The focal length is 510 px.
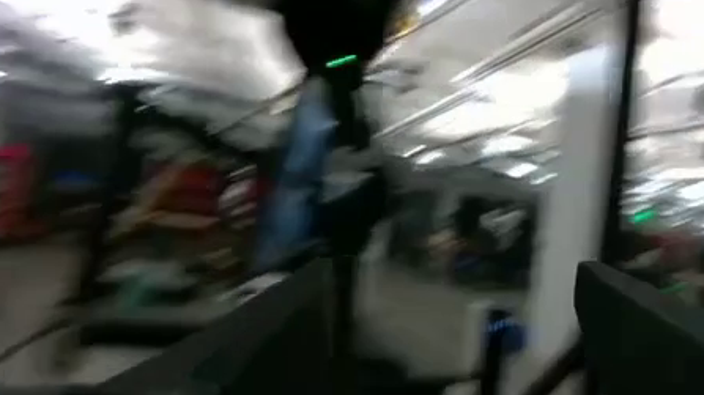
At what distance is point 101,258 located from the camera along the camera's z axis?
0.928 m

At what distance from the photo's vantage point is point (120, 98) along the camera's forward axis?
3.140 ft

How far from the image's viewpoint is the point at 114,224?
93.8 cm

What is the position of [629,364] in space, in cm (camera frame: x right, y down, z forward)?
(4.6, 2.8, 8.0)

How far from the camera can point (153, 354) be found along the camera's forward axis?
883 mm

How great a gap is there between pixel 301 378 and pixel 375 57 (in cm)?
28.5

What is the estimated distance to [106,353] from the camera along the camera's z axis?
897 mm

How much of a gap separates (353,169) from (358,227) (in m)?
0.065

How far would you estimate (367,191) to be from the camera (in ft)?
1.791

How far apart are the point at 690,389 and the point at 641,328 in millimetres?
13

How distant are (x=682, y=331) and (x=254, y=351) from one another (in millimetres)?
59

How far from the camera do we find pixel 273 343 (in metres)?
0.072

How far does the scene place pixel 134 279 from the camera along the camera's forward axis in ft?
3.331

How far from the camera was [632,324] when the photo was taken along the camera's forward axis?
7.9 cm

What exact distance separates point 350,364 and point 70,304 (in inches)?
21.85

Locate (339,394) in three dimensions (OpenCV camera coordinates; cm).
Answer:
(-1.3, 23.2, 60.9)

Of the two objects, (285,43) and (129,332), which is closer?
(285,43)

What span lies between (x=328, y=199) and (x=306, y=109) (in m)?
0.376

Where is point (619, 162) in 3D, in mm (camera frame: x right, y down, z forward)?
(361, -47, 649)
